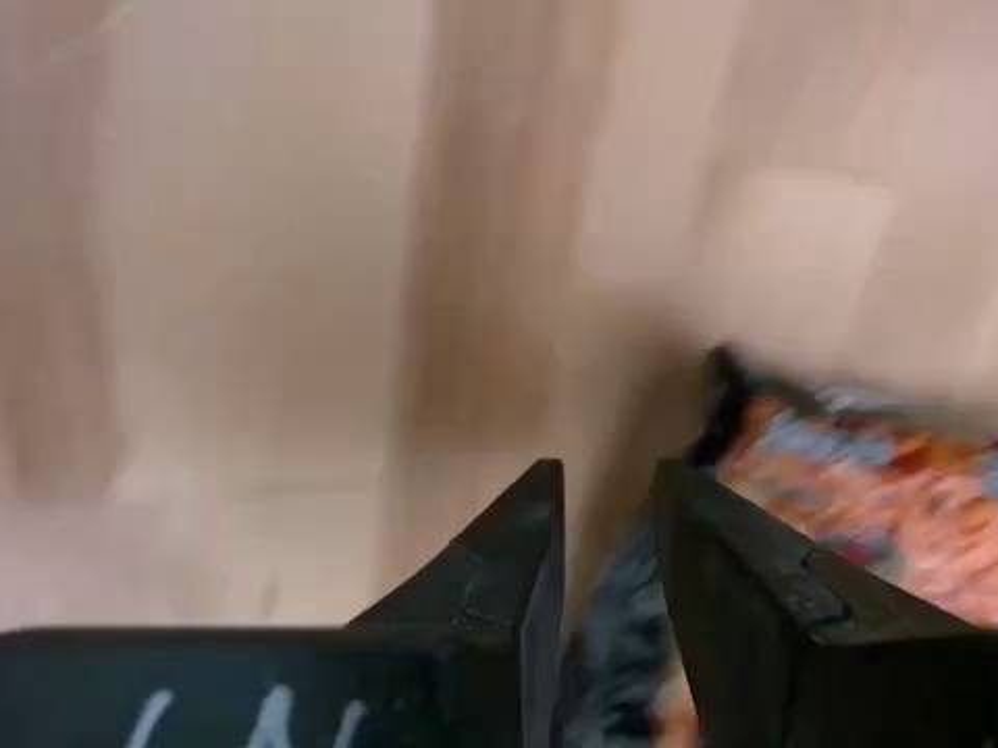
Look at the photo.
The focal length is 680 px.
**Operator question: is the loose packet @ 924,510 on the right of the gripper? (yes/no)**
Yes.

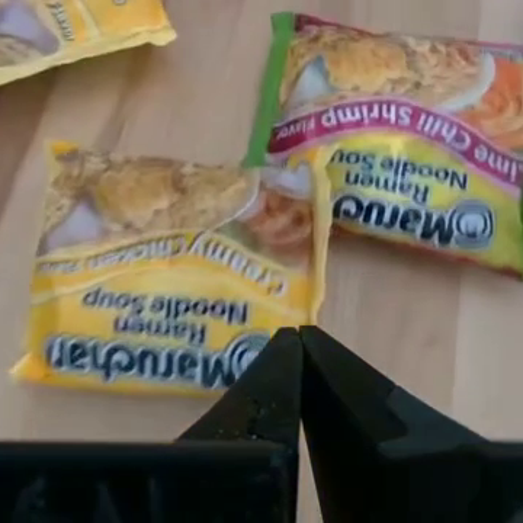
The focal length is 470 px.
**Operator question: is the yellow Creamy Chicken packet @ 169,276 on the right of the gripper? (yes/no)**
No.

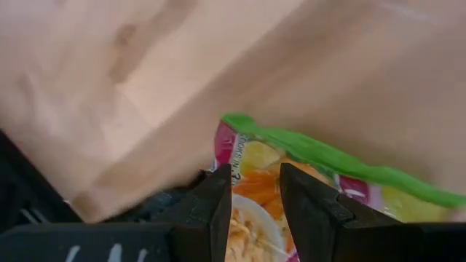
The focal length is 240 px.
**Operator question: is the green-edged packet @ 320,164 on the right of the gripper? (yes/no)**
Yes.

